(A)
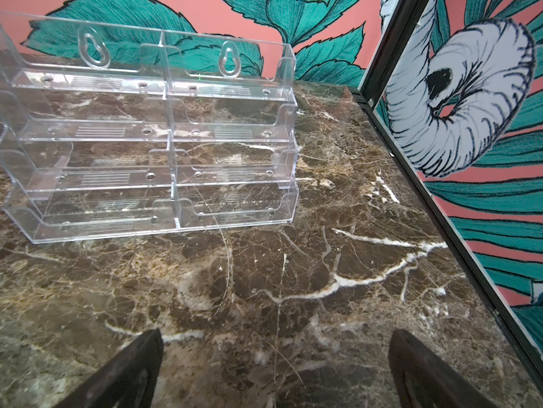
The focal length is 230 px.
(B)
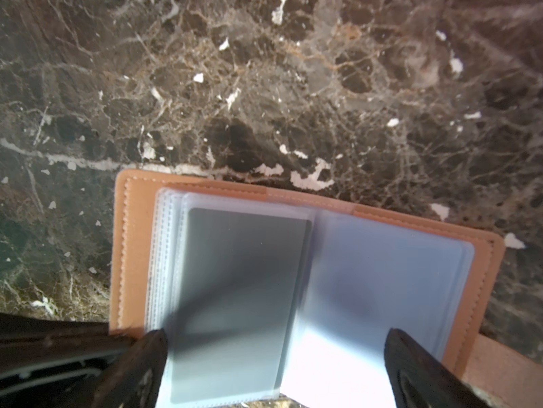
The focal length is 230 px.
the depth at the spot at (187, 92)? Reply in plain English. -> It's about 12.8 centimeters away.
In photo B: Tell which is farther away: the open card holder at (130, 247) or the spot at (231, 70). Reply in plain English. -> It would be the spot at (231, 70).
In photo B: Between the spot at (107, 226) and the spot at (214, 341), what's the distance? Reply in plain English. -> roughly 11.0 centimeters
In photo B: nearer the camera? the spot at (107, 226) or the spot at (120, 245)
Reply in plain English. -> The spot at (120, 245) is the nearer one.
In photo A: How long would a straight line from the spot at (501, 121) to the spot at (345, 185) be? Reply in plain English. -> roughly 18.6 centimeters
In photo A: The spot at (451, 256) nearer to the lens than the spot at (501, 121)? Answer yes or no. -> yes
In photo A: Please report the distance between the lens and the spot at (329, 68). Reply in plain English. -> Maybe 42.3 centimeters.
